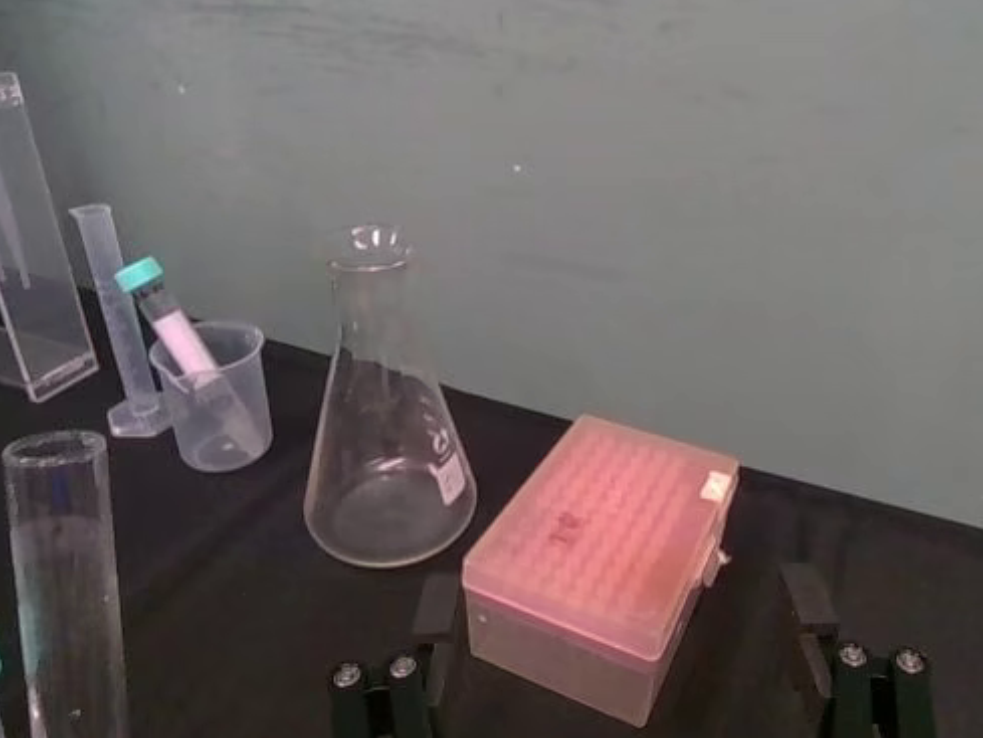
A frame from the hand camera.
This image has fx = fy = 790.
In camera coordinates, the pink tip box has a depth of 12.5 inches.
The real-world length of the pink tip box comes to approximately 4.9 inches.
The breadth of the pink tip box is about 3.4 inches.
